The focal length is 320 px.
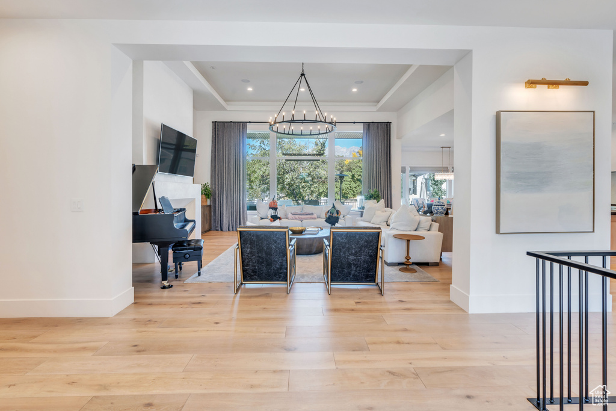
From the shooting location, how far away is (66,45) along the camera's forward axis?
296 cm

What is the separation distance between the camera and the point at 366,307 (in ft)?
10.7

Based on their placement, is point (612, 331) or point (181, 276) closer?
point (612, 331)

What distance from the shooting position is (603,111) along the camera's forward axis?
316 centimetres

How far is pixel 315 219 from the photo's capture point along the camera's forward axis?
23.4 ft

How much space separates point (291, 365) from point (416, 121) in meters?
6.51

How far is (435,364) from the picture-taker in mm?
2186

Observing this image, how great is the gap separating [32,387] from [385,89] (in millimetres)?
7546

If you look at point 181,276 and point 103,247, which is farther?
point 181,276

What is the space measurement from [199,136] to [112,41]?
5.87 metres

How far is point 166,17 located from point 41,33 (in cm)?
116

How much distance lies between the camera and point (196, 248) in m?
4.21

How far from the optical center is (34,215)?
9.72 ft

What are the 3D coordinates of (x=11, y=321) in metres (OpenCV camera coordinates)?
(-2.68, 1.05, 2.90)

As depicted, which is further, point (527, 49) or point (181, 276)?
point (181, 276)

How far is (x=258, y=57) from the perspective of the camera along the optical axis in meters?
3.32

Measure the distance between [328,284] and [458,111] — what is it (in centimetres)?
237

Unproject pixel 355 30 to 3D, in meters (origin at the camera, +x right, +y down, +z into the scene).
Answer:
(0.45, -1.67, 3.07)

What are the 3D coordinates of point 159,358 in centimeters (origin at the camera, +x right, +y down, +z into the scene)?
(-104, 108, 225)

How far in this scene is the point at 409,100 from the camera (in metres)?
7.70

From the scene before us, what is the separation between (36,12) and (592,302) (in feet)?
19.4

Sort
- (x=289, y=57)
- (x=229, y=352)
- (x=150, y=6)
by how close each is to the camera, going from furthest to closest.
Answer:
(x=289, y=57)
(x=150, y=6)
(x=229, y=352)

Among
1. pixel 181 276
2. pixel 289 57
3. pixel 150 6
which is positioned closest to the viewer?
pixel 150 6
